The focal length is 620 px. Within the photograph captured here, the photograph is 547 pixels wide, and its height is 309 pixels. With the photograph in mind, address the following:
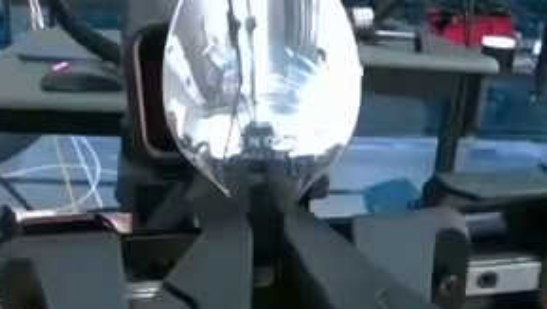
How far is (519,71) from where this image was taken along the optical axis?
2.17 metres

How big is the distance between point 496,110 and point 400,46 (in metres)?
2.75

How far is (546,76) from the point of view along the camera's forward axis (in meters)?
2.10

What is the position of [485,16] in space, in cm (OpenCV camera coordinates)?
(81.7, -54.2, 247.9)

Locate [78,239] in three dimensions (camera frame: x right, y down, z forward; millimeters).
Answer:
(-46, 20, 142)

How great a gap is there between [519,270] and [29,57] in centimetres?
99.2

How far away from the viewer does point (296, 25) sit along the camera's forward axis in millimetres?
115

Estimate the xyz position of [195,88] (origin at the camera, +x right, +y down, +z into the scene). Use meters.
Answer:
(-0.015, -0.012, 0.113)

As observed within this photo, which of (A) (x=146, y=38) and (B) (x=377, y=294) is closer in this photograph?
(B) (x=377, y=294)

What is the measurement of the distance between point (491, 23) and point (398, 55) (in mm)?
1692

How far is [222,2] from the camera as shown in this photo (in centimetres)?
11.6

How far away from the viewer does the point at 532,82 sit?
216.0cm

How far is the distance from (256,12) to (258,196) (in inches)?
1.38

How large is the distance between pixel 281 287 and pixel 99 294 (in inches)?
2.47

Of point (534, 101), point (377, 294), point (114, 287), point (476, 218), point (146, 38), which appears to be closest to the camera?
point (377, 294)

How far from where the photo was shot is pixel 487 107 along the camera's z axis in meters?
3.48

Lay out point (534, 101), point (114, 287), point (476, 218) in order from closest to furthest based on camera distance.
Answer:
1. point (114, 287)
2. point (476, 218)
3. point (534, 101)

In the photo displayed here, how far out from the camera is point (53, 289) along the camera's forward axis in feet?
0.44

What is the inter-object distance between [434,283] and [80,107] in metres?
0.74

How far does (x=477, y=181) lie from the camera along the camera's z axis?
16.7 centimetres

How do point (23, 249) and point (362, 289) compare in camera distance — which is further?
point (23, 249)

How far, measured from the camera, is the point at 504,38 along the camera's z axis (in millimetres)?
2227
